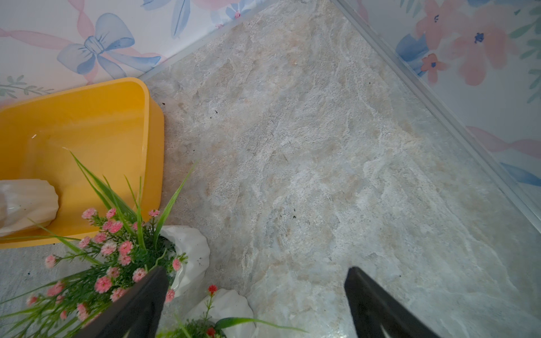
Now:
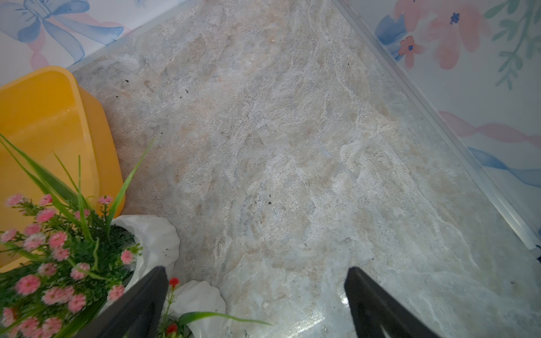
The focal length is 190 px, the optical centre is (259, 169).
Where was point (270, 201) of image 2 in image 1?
[294, 215]
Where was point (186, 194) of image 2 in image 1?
[216, 207]
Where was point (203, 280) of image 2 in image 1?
[232, 288]
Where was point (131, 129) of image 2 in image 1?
[167, 147]
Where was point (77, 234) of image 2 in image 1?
[135, 243]
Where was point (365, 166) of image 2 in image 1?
[389, 182]
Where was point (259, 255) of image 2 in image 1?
[284, 267]
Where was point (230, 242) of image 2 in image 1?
[256, 254]
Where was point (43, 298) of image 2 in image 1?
[111, 297]
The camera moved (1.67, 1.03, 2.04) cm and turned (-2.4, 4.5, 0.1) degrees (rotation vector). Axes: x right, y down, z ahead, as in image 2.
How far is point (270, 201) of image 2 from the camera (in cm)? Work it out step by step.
In image 1: (294, 215)
Lens distortion: small
With the camera's turn undone = (294, 215) rotated by (2.4, -4.5, -0.1) degrees = (279, 206)
Parallax in x = 279 - 270 = 9 px, too small to triangulate
Estimated depth ≈ 29.6 cm
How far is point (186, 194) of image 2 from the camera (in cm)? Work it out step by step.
In image 1: (216, 207)
Lens distortion: small
With the camera's turn undone = (216, 207) rotated by (2.4, -4.5, -0.1) degrees = (200, 200)
Parallax in x = 200 - 186 = 14 px
Pixels from centre = 200 - 259 = -59 px
Depth = (focal length · move right - pixels from centre · move ahead) / parallax = (190 · 1.67 - (-59) · 2.04) / 14 = (317.3 - (-120.36)) / 14 = 437.66 / 14 = 31.3 cm
